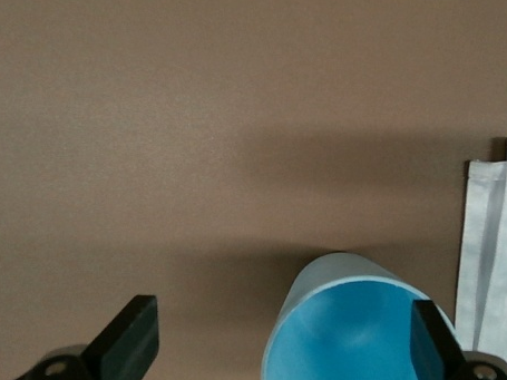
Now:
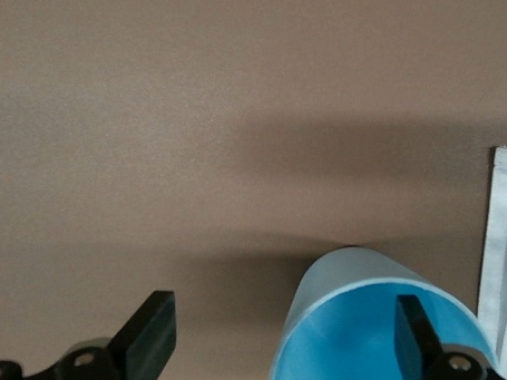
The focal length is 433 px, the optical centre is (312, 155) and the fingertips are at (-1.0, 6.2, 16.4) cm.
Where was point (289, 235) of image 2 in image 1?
[282, 241]
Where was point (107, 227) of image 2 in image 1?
[116, 235]
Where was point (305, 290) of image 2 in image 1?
[295, 288]
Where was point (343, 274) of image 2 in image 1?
[328, 274]
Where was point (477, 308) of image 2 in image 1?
[455, 308]
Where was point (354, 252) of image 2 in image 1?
[342, 257]
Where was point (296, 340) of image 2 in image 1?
[288, 334]
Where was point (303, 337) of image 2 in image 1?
[294, 332]
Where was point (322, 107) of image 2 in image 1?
[312, 125]
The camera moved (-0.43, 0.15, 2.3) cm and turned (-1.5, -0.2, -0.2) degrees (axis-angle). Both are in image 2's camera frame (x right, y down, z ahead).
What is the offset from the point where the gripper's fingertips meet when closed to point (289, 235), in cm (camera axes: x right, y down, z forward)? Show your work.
Match in image 1: (282, 241)
Lens distortion: small
Corrected for the turn = (282, 241) rotated by (1.5, 0.2, 0.2) degrees = (283, 229)
Shift in x = 283 - 289 = -6 px, too small to triangulate
Depth by eye ≈ 22.0 cm
Right of the camera = (x - centre x) × depth / focal length = (289 - 312) × 22.0 / 433 = -1.2 cm
Down from the camera = (y - centre y) × depth / focal length = (235 - 155) × 22.0 / 433 = 4.1 cm
From the fingertips = (right, down, depth) - fingertips = (-1.2, 4.1, 22.0) - (-1.0, 6.2, 16.4) = (-0.2, -2.1, 5.6) cm
If I closed now, would that point be between the fingertips? no
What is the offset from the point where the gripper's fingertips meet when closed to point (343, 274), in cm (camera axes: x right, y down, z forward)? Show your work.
Match in image 1: (328, 274)
Lens distortion: small
Corrected for the turn = (328, 274) rotated by (1.5, 0.2, 0.2) degrees = (329, 262)
Shift in x = 329 - 343 = -14 px
Pixels from centre = 329 - 312 = 17 px
Depth = (focal length × move right - pixels from centre × move ahead) / shift = (433 × (-0.43) - 17 × 2.3) / (-14) = (-186.19 - 39.1) / (-14) = -225.29 / (-14) = 16.1 cm
Right of the camera = (x - centre x) × depth / focal length = (343 - 312) × 16.1 / 433 = 1.2 cm
Down from the camera = (y - centre y) × depth / focal length = (274 - 155) × 16.1 / 433 = 4.4 cm
From the fingertips = (right, down, depth) - fingertips = (1.2, 4.4, 16.1) - (-1.0, 6.2, 16.4) = (2.2, -1.8, -0.3) cm
If I closed now, would that point be between the fingertips? maybe
